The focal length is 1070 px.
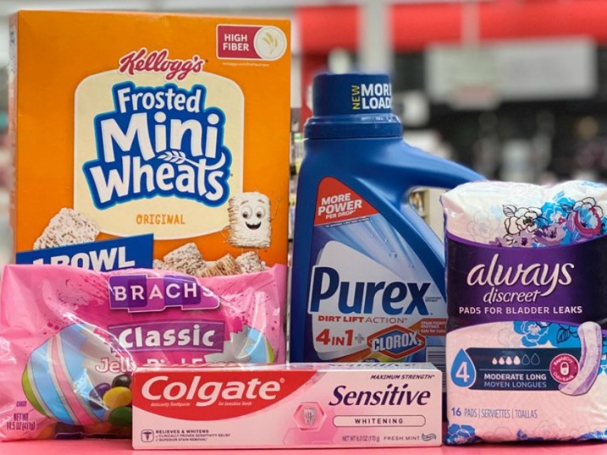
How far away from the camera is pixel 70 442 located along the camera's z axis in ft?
3.40

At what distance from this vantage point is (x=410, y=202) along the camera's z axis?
1.25m

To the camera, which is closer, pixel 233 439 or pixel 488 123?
pixel 233 439

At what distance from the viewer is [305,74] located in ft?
37.7

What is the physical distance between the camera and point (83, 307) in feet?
3.48

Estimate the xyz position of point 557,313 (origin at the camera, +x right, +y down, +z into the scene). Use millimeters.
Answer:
(233, 79, 979)

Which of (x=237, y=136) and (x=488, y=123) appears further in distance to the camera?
(x=488, y=123)

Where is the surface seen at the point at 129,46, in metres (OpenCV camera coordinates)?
(-0.18, -0.19, 1.13)

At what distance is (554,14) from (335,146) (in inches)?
420

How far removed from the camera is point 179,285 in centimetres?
107

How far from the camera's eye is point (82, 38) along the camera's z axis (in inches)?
44.1

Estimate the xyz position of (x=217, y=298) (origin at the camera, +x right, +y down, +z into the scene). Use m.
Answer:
(-0.09, 0.07, 1.08)

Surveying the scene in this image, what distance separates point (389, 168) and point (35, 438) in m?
0.45

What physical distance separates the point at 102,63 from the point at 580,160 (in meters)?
10.7

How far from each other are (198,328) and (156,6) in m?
9.43

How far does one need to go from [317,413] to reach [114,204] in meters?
0.32

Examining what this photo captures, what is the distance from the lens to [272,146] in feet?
3.75

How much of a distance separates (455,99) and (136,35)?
9965 mm

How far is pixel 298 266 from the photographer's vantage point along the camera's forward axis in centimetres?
113

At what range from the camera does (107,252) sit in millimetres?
1113
